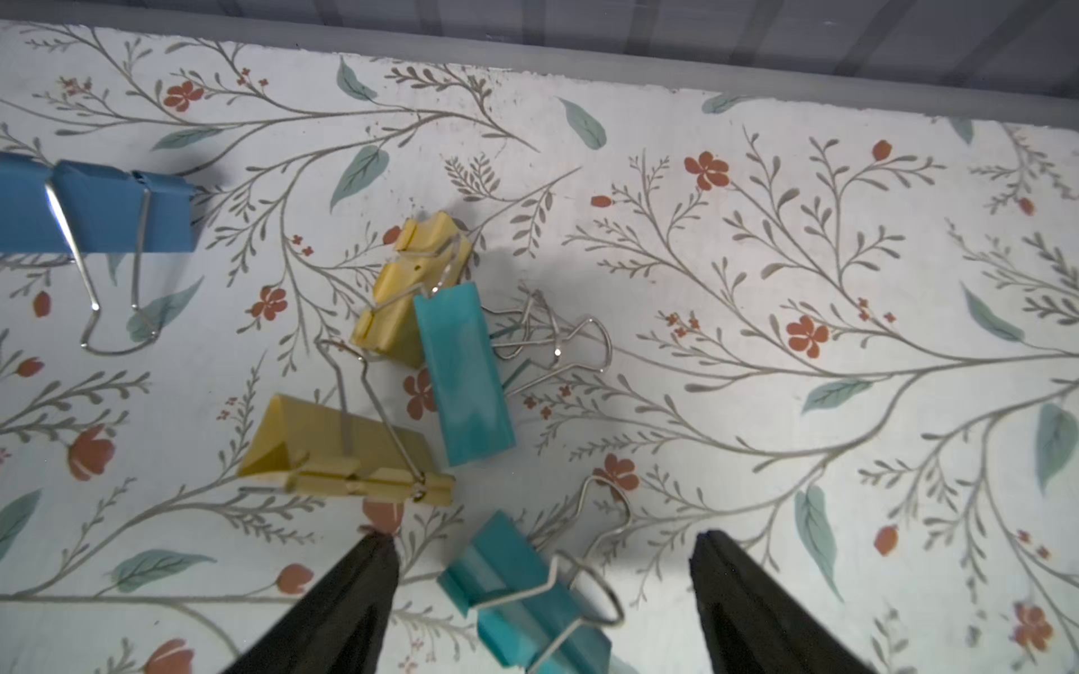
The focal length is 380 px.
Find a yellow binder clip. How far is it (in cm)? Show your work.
Position in the image: (433, 244)
Endpoints: (384, 355), (446, 213)
Size in the image = √((446 − 384)² + (355 − 213)²) = 155 px
Physical size ≈ 5.0 cm
Depth = focal length × physical size / size in the image = 380 × 5.0 / 155 = 12.3 cm
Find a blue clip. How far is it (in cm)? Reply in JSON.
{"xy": [99, 192], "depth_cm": 12.2}
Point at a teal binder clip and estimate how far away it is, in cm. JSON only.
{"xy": [458, 347], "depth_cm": 11.5}
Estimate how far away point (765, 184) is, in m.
0.162
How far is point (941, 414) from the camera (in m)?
0.138
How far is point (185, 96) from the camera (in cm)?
17.1
